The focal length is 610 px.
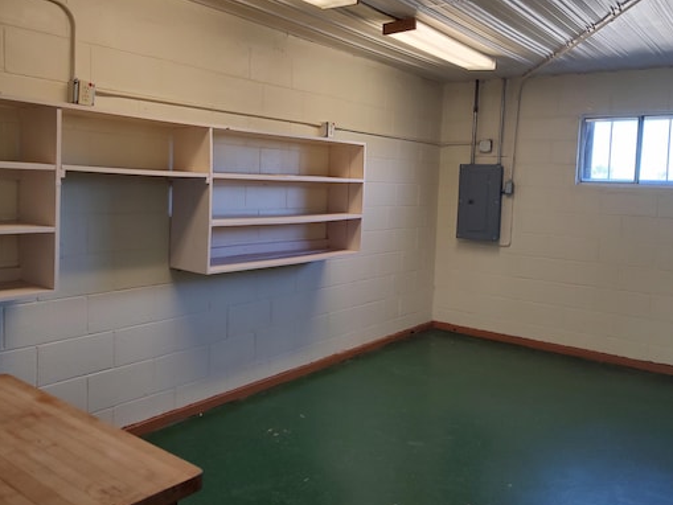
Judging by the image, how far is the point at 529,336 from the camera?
5725 mm

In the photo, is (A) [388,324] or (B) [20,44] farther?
(A) [388,324]

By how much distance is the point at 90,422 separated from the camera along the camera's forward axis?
1.86 m

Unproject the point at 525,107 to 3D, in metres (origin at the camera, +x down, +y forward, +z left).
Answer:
(-1.32, 5.55, -1.72)

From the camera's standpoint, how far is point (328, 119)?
4.48m

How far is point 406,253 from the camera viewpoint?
18.6ft

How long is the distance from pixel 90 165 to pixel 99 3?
2.66ft

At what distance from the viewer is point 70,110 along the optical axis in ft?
8.73

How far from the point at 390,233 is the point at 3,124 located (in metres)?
3.42

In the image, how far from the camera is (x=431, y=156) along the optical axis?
5886 mm

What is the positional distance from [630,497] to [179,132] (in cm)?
299

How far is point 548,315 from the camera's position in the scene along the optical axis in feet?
18.4

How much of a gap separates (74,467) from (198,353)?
220 cm

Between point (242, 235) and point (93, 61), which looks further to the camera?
point (242, 235)

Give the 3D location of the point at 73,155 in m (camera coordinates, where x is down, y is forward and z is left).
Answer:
(-0.48, 2.91, 1.30)

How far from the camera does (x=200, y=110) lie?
3.50 m

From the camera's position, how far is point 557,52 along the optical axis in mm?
4544

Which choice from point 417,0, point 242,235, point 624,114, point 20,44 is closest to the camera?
point 20,44

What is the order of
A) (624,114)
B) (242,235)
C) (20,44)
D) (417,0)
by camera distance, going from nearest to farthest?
1. (20,44)
2. (417,0)
3. (242,235)
4. (624,114)

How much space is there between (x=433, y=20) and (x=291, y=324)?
7.50ft

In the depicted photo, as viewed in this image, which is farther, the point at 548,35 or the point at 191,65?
the point at 548,35

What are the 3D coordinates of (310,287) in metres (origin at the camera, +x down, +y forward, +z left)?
(0.26, 4.57, 0.20)

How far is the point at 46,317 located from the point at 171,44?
160cm
